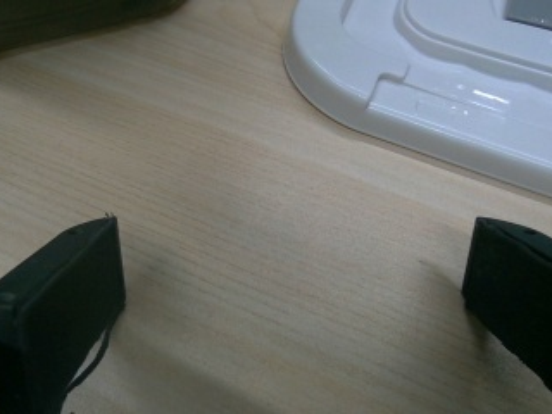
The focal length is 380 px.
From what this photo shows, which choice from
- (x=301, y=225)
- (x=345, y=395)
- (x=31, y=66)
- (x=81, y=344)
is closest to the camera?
(x=81, y=344)

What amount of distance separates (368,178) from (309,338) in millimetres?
52

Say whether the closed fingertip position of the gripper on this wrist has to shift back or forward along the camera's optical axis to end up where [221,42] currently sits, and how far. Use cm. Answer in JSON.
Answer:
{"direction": "forward", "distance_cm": 3.3}

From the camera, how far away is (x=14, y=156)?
11.8 cm

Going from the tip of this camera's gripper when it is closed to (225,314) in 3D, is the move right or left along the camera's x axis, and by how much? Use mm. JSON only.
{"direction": "left", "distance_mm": 17}

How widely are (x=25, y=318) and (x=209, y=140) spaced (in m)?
0.082

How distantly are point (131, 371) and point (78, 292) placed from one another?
35 mm

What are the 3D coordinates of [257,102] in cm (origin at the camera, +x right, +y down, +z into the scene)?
(-0.7, -3.7, 13.2)

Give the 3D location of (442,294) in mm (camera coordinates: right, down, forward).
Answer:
(44, 23, 102)

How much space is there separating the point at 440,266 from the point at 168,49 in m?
0.123

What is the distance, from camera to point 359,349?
0.095 meters

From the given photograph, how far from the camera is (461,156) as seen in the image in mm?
119

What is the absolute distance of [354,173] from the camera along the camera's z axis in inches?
4.70

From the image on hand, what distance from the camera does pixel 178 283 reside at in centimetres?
10.1

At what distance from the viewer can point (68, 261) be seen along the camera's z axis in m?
0.063

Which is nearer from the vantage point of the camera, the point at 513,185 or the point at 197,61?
the point at 513,185

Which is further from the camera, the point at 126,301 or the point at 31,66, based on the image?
the point at 31,66

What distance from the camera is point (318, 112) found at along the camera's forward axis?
0.131 metres

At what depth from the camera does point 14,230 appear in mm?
106

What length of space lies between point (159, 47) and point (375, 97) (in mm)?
85

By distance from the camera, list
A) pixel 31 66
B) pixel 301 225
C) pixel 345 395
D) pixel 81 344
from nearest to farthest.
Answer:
pixel 81 344, pixel 345 395, pixel 301 225, pixel 31 66

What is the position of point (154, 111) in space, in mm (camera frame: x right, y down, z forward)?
(-42, -33, 129)

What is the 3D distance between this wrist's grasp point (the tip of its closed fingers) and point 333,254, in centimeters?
1.5

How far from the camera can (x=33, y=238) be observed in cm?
10.5

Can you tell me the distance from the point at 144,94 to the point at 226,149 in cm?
4.0

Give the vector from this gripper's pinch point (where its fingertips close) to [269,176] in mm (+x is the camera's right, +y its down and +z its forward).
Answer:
(-6, -16, 5)
